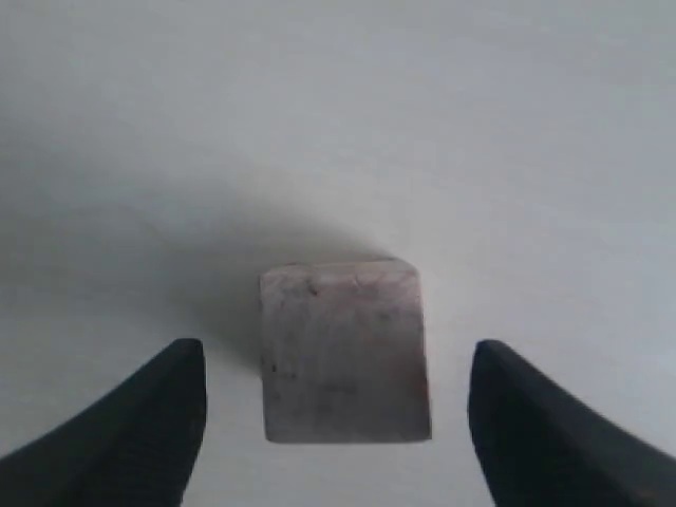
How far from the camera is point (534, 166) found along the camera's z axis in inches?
6.80

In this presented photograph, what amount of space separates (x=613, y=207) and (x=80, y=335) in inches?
7.16

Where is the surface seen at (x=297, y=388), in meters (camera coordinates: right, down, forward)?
(-0.010, 0.038, 0.126)

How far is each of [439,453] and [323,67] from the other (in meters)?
0.135

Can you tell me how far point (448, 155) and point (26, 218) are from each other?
143 millimetres

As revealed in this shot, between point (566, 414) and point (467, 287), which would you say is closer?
point (566, 414)

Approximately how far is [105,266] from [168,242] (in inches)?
0.90

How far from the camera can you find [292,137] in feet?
0.575

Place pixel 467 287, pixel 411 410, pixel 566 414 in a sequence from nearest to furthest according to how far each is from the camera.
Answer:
pixel 566 414, pixel 411 410, pixel 467 287

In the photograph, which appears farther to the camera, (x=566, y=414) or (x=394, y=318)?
(x=394, y=318)

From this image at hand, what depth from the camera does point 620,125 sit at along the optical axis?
172mm

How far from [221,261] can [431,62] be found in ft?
0.317

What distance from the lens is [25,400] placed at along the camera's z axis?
0.177 meters

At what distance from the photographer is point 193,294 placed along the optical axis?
0.176 metres

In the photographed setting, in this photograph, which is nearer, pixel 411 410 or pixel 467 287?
pixel 411 410

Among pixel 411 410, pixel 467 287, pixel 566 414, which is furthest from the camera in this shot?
pixel 467 287

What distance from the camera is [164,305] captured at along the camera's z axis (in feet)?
0.578

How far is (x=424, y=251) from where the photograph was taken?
174 mm

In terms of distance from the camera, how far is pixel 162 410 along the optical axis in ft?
0.303

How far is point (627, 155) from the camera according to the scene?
17.2cm

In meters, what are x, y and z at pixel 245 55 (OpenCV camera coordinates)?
(-0.031, -0.059, 0.176)

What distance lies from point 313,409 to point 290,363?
0.039 ft

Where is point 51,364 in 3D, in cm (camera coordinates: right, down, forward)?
(-9.6, 4.5, 17.7)
